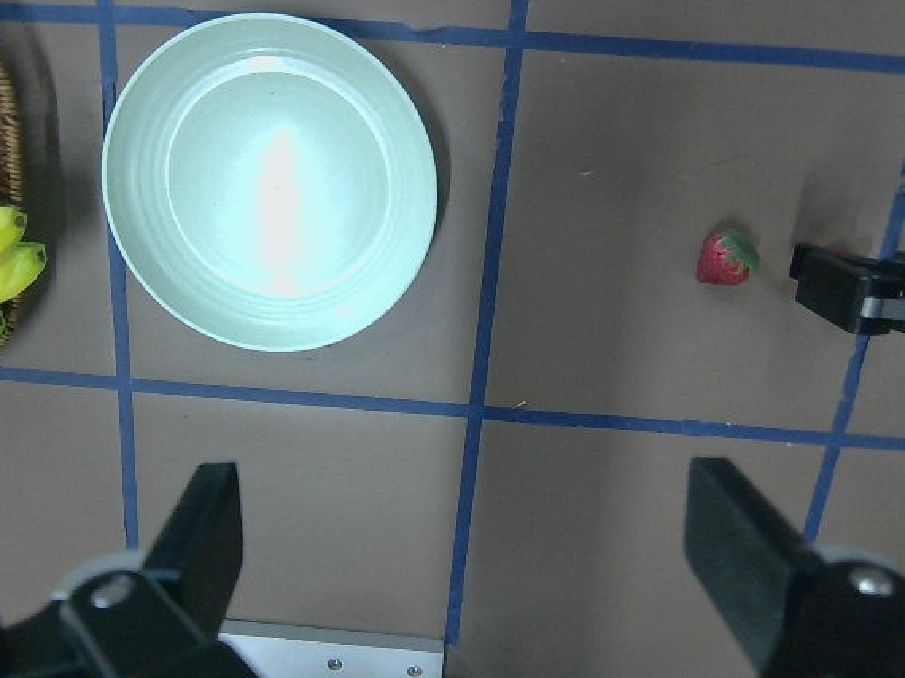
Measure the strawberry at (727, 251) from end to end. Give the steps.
Real size ≈ 3.0 cm
Edge pixels: (727, 231), (727, 284)
Size in the image = 284 − 231 = 53 px
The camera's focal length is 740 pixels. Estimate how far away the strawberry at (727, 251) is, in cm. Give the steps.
Distance from the camera = focal length × real size ÷ size in the image = 740 × 3.0 ÷ 53 = 41.9 cm
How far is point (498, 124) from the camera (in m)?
0.435
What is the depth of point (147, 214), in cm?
44.6
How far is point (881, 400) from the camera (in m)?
0.480
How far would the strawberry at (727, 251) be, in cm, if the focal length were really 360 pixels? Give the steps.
Distance from the camera = focal length × real size ÷ size in the image = 360 × 3.0 ÷ 53 = 20.4 cm
